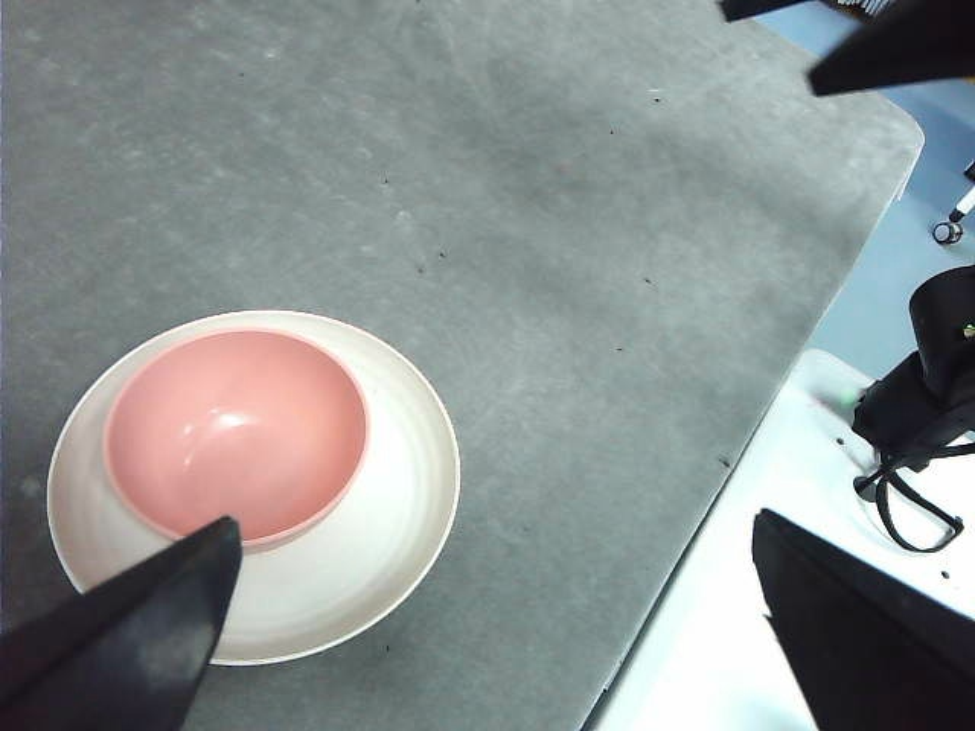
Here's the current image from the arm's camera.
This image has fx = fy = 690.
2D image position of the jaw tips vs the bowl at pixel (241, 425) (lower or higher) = Lower
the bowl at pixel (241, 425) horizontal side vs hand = Left
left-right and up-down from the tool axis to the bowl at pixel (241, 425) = 145 mm left; 96 mm down
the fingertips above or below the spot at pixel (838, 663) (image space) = Above
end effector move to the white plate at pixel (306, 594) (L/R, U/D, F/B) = 98 mm left; 161 mm down; 184 mm forward
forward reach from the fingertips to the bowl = 248 mm
